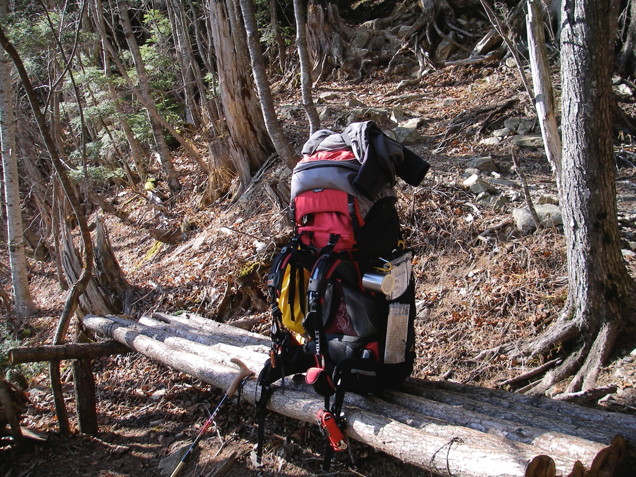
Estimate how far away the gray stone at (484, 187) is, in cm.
623.8
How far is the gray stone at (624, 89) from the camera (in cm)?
823.4
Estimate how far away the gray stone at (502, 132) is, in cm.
805.5
